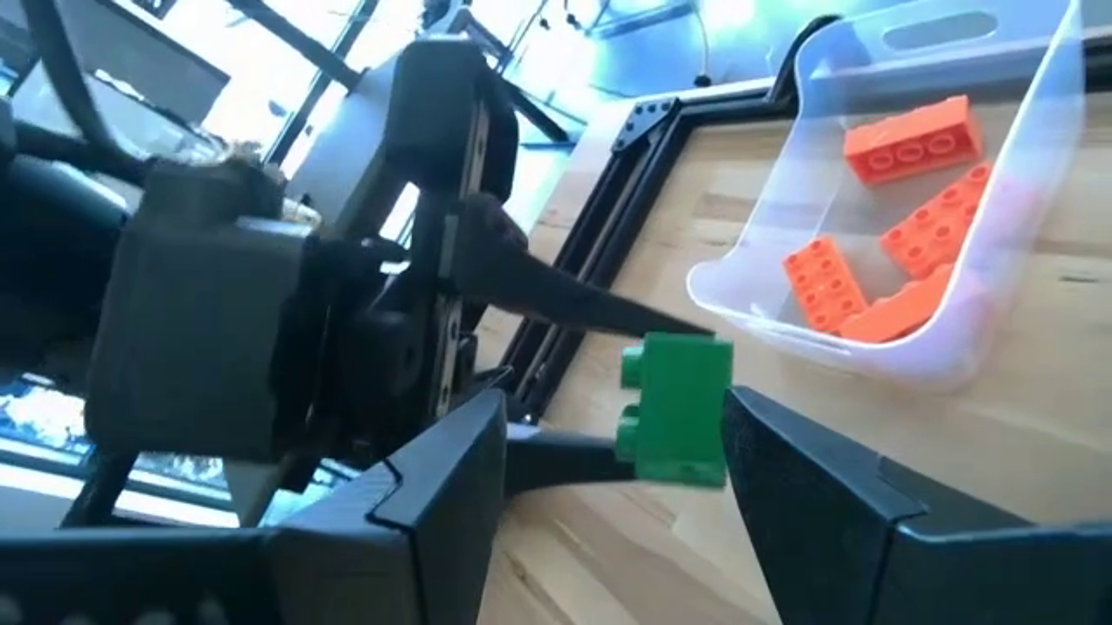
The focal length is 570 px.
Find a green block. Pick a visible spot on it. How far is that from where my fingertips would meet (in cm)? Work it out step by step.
Where the fingertips would meet: at (621, 409), depth ≈ 10.9 cm
Green block: at (678, 365), depth ≈ 14.9 cm
Ahead = object depth - fingertip depth = 14.9 - 10.9 = 4.0 cm
Right of the fingertips ≈ 1.9 cm
Down from the fingertips ≈ -0.5 cm
Distance = sqrt(ahead^2 + right^2 + down^2) = sqrt(4.0^2 + 1.9^2 + (-0.5)^2) = 4.5 cm
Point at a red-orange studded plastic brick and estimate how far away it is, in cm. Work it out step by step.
Location: (925, 139)
Edges: (905, 114), (920, 173)
Span in the image = sqrt((920 - 905)^2 + (173 - 114)^2) = 61 px
Actual span ≈ 3.7 cm
Depth = focal length * actual span / span in the image = 570 * 3.7 / 61 = 34.6 cm
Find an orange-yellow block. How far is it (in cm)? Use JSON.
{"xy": [897, 313], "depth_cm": 29.0}
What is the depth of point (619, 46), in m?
2.673
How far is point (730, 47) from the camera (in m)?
2.061
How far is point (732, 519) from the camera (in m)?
0.338
